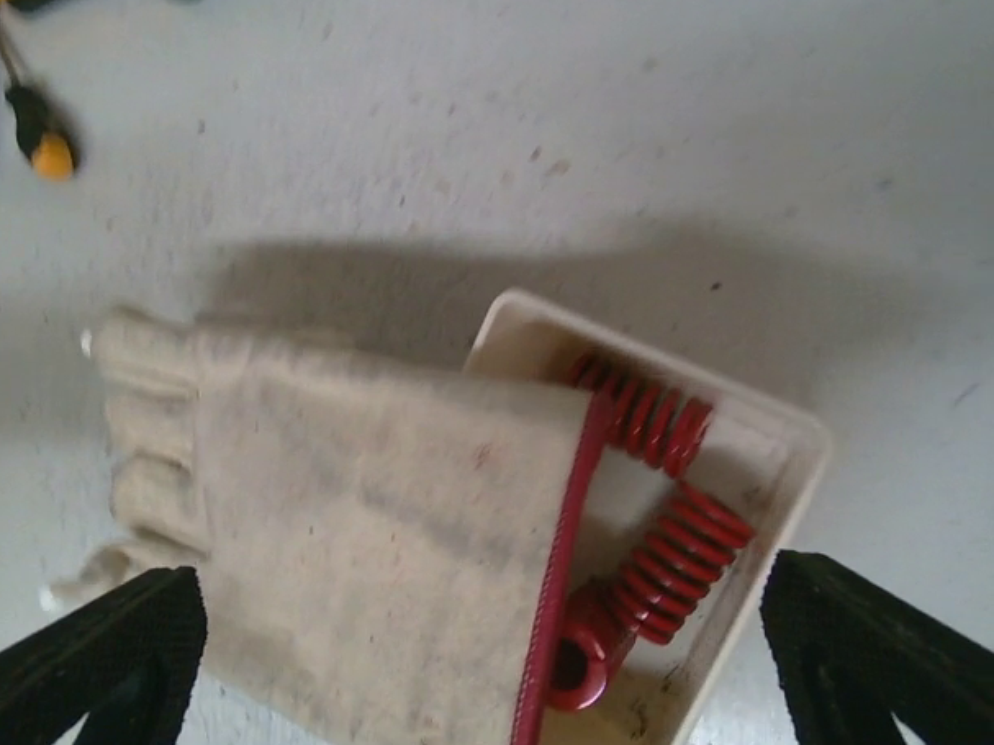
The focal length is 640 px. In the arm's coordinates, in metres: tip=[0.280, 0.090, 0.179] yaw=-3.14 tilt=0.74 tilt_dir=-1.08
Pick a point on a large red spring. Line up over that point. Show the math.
Large red spring: at (696, 534)
Going straight down, the gripper lands at: (646, 526)
Offset right in the picture ≈ 0.019 m
Offset up in the picture ≈ -0.001 m
Picture right, in the arm's axes = (cos(yaw), sin(yaw)) = (cos(-3.14), sin(-3.14)) = (-1.000, -0.002)
Picture up, in the arm's axes = (-sin(yaw), cos(yaw)) = (0.002, -1.000)
Move = offset right × picture right + offset up × picture up = 0.019 × (-1.000, -0.002) + (-0.001) × (0.002, -1.000) = (-0.019, 0.001) m
Target = tip + move = (0.280, 0.090) + (-0.019, 0.001) = (0.261, 0.091) m
Distance to move = √((-0.019)² + 0.001²) = 0.019 m
Already lined up (within 0.02 m)? 0.019 < 0.02, so yes
